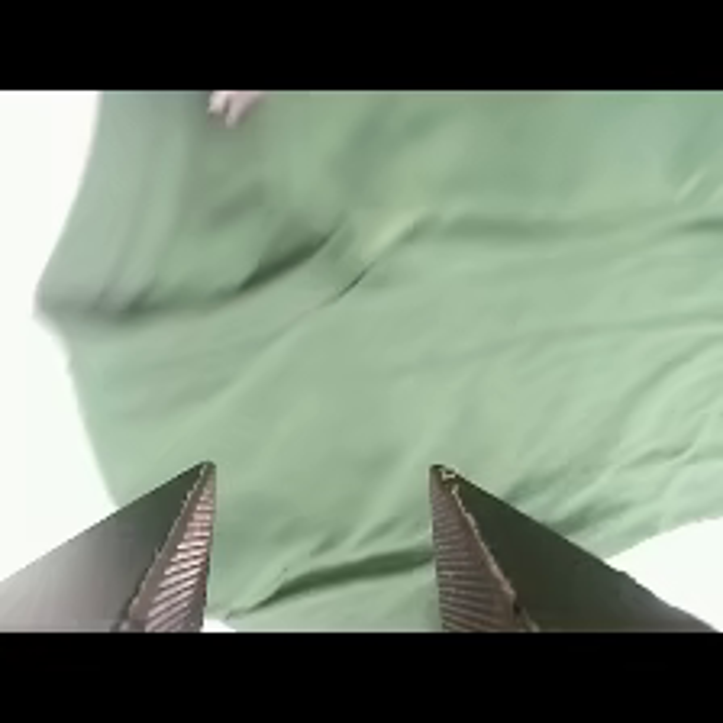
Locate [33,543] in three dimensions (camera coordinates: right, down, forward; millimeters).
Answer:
(-114, 64, 290)

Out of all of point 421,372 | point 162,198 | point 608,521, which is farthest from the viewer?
point 608,521

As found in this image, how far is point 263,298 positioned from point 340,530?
14.1cm

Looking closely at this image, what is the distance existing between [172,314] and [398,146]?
0.089 meters

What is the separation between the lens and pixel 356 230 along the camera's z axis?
25.6cm

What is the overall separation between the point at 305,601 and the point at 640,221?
0.233m

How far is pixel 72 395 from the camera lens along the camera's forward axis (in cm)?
25.5

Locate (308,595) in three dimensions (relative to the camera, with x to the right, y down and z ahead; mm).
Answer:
(-14, 109, 380)

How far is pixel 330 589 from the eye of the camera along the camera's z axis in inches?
15.11

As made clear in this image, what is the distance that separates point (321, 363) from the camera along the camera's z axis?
11.36 inches

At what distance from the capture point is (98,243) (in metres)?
0.224

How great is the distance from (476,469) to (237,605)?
0.129 metres

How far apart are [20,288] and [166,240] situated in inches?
1.73

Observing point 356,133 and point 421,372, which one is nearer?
point 356,133

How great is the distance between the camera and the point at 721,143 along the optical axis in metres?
0.293

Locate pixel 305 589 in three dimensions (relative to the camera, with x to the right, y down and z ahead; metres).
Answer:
(-0.015, 0.104, 0.375)

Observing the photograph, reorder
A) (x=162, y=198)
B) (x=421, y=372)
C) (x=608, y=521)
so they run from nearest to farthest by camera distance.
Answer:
(x=162, y=198), (x=421, y=372), (x=608, y=521)

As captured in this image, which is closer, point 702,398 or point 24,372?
point 24,372

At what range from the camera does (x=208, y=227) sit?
235mm

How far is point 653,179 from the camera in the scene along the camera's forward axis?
292 mm

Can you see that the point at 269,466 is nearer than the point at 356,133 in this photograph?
No

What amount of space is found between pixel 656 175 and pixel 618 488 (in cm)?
20.0

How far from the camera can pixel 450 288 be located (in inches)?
11.39
